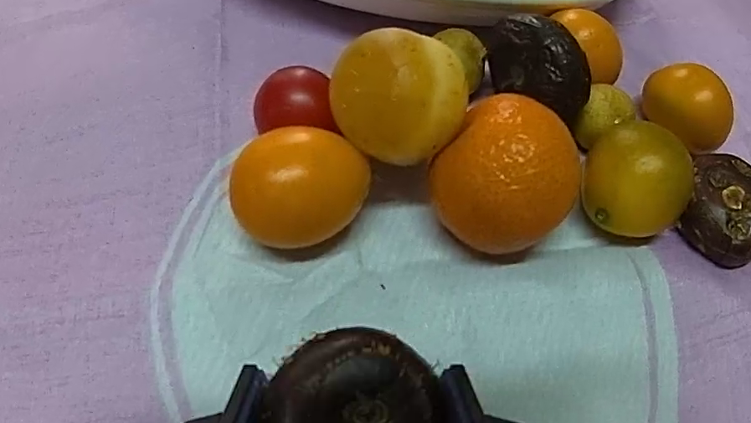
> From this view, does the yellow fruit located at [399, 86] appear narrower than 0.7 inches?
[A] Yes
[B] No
B
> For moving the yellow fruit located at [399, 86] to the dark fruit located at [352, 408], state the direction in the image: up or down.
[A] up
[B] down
B
